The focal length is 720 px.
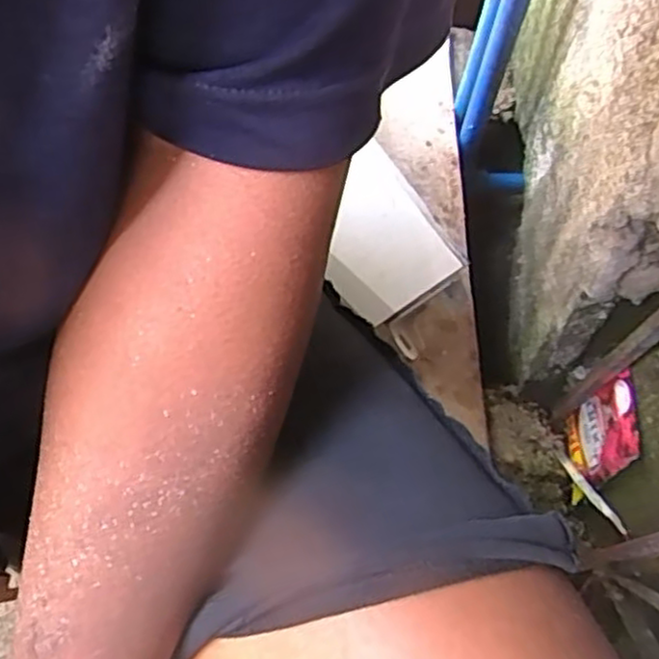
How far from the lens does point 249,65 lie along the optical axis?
7.77 inches

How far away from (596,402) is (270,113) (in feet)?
1.229

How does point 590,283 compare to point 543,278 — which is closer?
point 590,283

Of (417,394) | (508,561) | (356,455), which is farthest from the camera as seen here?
(417,394)

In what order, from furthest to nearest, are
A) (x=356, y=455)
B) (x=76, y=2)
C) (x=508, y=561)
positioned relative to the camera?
1. (x=356, y=455)
2. (x=508, y=561)
3. (x=76, y=2)

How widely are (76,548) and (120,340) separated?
75 mm

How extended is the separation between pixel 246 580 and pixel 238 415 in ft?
0.209

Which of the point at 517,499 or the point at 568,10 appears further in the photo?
the point at 568,10

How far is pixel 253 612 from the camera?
10.09 inches

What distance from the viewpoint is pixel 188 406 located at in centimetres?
23.5

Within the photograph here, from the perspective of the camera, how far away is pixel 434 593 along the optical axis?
9.76 inches

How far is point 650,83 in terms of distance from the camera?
365mm

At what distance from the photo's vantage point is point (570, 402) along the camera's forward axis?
0.527 m

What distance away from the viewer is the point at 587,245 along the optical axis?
0.434 metres

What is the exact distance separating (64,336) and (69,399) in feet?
0.076

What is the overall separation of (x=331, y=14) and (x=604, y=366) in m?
0.349

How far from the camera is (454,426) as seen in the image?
12.45 inches

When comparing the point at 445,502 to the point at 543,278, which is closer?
the point at 445,502

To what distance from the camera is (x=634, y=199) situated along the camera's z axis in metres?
0.383

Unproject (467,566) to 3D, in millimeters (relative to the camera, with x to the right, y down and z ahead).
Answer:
(47, 81, 250)

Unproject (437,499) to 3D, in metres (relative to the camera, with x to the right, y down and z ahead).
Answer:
(0.040, 0.064, 0.274)

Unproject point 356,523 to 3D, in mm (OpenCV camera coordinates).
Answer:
(10, 69, 258)

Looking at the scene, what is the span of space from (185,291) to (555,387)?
380mm
